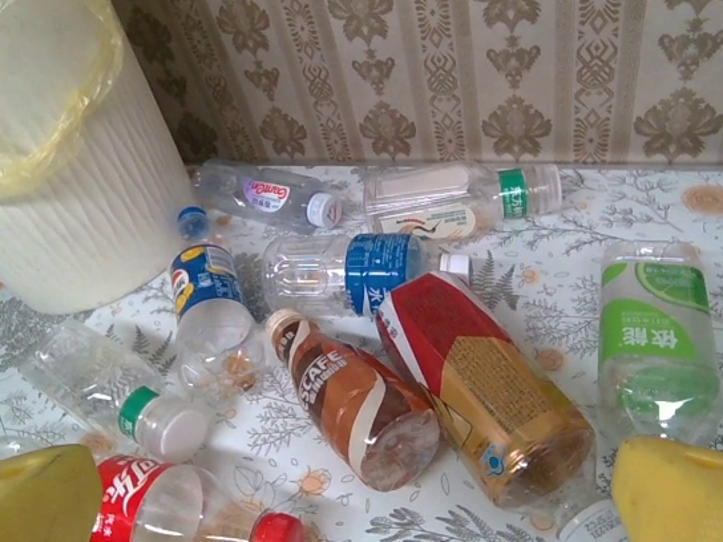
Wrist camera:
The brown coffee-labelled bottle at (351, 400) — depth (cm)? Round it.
29
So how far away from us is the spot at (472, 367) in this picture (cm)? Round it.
29
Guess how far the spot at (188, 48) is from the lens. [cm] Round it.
61
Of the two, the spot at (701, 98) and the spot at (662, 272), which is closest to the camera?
spot at (662, 272)
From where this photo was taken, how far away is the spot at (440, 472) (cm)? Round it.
32
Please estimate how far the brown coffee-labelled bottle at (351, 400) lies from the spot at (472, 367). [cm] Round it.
7
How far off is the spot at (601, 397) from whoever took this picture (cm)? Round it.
29
